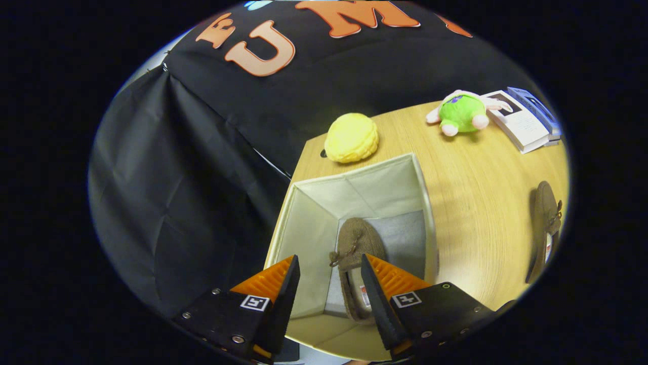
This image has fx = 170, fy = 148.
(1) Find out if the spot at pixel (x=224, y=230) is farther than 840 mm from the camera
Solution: No.
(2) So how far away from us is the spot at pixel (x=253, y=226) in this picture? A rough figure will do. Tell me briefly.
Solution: Depth: 745 mm.
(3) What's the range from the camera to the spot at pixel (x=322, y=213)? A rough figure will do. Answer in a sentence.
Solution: It's roughly 298 mm from the lens.
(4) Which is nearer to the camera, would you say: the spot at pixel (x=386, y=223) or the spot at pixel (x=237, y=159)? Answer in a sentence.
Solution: The spot at pixel (x=386, y=223) is the nearer one.
